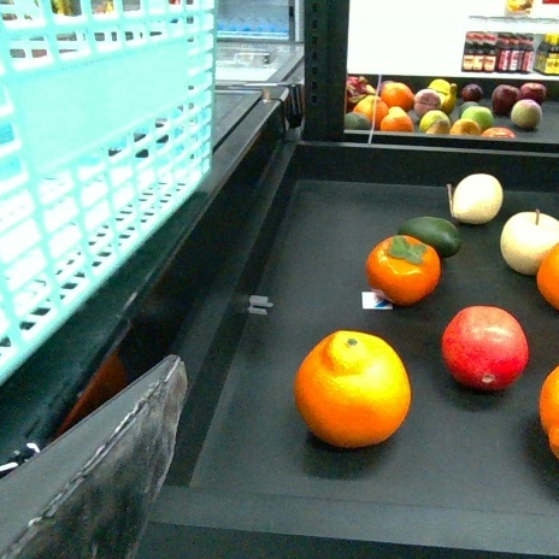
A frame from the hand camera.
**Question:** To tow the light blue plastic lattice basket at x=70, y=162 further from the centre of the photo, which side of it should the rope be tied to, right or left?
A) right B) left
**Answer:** B

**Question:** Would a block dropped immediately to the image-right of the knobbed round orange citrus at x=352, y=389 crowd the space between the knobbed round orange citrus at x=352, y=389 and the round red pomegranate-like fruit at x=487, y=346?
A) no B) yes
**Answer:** B

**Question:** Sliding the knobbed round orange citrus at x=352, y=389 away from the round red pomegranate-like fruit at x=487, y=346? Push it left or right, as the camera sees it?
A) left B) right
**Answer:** A

